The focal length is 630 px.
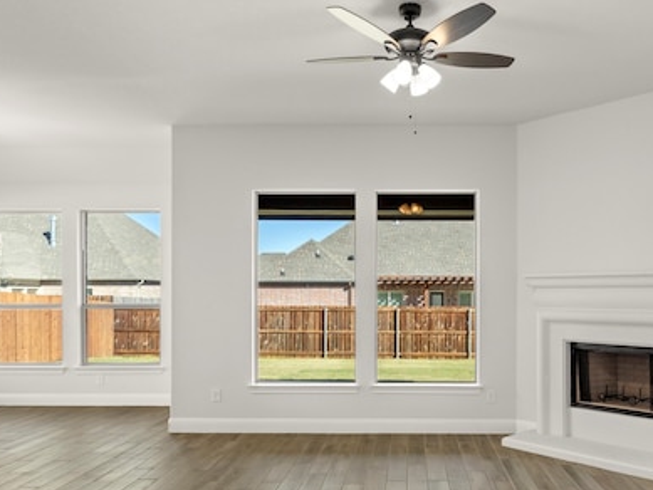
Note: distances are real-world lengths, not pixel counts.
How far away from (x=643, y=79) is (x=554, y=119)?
1004mm

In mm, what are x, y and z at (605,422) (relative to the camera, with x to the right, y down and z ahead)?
(2287, 1455, 4842)

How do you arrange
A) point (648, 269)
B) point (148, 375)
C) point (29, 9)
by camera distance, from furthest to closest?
1. point (148, 375)
2. point (648, 269)
3. point (29, 9)

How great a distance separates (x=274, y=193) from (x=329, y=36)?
2.41 m

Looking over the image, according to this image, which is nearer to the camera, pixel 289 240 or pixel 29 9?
pixel 29 9

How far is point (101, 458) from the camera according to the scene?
17.1 feet

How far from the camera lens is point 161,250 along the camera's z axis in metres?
7.60

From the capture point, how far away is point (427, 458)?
15.7ft

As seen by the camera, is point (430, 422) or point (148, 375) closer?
point (430, 422)

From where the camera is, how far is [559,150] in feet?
17.6

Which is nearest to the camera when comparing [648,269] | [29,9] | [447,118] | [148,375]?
[29,9]

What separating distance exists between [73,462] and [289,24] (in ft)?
12.3

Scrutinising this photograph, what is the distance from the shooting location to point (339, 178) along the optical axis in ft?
19.7

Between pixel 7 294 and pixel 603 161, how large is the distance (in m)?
6.80

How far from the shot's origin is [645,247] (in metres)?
4.73

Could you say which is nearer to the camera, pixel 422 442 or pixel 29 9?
pixel 29 9

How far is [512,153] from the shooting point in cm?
572

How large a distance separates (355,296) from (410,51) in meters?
3.02

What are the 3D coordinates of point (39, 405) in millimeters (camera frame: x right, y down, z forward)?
(-3293, 1871, 7637)

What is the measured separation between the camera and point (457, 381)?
19.1ft

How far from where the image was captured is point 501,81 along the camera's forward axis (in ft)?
15.1

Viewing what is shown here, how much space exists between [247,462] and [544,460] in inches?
91.5

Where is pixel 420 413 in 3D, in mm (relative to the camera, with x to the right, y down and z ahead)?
(878, 1575, 5704)
